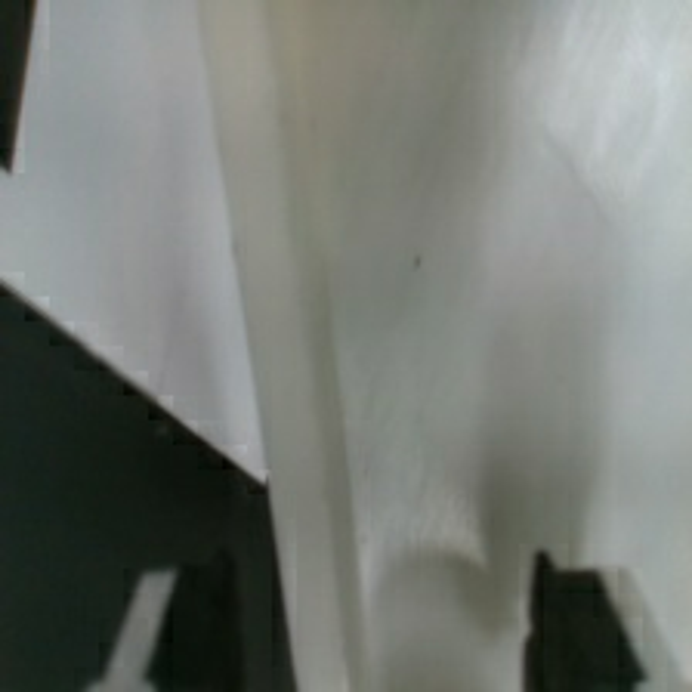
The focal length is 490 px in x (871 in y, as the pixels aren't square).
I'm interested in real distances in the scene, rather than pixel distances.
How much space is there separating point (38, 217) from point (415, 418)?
0.068m

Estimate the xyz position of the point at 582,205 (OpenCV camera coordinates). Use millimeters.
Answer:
(39, -13, 82)

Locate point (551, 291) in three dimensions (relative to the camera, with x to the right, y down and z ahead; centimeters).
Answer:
(3.5, -0.5, 8.5)

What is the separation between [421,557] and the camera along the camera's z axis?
3.72 inches

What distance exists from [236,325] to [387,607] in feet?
0.141

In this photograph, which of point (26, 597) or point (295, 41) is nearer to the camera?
point (295, 41)

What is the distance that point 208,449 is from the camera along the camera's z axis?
0.091m

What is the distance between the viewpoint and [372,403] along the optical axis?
0.089 metres

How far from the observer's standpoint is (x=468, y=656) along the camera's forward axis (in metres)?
0.098

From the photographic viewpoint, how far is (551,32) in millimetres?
77

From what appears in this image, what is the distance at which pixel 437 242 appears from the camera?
8.3 centimetres

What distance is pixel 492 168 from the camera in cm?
8.1

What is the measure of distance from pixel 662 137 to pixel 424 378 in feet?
0.147

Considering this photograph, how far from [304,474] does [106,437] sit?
1.44 inches

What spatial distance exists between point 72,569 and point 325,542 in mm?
50

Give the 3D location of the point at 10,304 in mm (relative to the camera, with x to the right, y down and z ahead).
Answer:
(-59, -4, 85)

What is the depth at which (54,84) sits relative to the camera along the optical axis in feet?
0.256

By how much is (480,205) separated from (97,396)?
71 millimetres

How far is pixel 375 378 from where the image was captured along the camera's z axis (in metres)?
0.088
